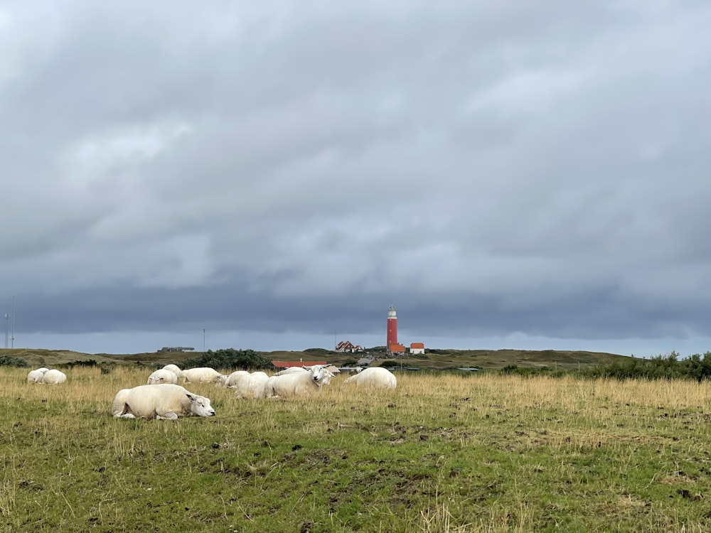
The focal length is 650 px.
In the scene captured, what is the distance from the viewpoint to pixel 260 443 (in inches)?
584

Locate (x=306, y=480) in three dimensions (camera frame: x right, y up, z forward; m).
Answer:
(-0.93, -4.04, 12.27)

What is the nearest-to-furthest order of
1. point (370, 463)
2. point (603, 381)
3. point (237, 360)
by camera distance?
point (370, 463), point (603, 381), point (237, 360)

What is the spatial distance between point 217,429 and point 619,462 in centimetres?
978

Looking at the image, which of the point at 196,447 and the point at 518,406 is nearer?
the point at 196,447

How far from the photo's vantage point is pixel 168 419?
19.1 metres

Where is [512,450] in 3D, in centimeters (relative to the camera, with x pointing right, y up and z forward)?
(311, -366, 1291)

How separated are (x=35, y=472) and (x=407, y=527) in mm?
9643

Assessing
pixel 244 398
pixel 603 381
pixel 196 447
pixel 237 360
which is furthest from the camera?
pixel 237 360

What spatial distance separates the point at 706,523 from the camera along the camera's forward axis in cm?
930

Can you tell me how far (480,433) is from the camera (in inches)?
578

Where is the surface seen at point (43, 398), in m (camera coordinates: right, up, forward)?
(-11.59, -4.90, 24.22)

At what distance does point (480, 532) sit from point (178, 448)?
840cm

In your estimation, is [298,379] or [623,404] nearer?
[623,404]

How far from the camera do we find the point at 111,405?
22203mm

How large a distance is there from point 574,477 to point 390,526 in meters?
3.41

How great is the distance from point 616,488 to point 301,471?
226 inches

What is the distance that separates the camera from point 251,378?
25.8 metres

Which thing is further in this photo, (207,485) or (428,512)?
(207,485)

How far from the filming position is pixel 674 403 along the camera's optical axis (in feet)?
65.9

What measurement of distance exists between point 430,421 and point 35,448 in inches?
398

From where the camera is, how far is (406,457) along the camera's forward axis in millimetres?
12711

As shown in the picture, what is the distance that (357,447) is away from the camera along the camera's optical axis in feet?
45.0
